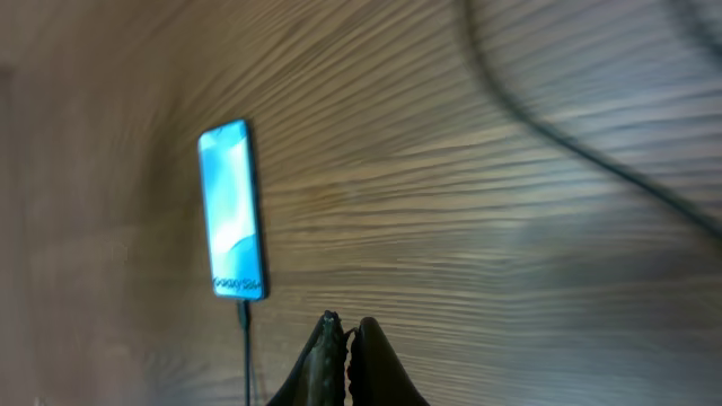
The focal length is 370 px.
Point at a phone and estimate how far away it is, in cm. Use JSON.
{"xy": [229, 182], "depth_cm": 33.1}
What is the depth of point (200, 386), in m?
0.40
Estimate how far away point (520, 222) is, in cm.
19.6
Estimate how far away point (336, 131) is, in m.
0.27
